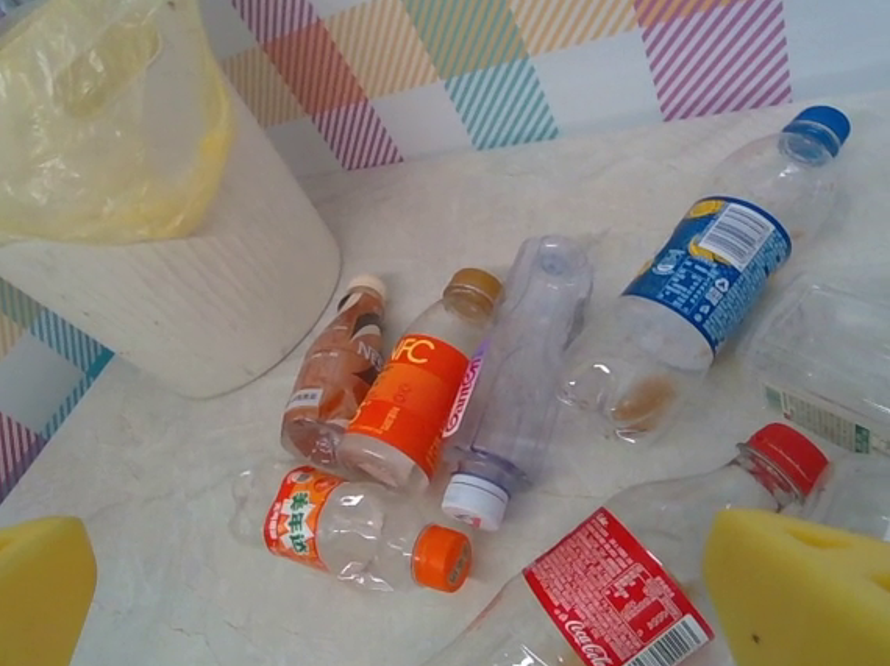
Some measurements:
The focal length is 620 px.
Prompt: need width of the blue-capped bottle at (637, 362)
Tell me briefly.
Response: The width of the blue-capped bottle at (637, 362) is 5.3cm.

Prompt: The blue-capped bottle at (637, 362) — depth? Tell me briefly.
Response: From the lens, the blue-capped bottle at (637, 362) is about 30.0cm away.

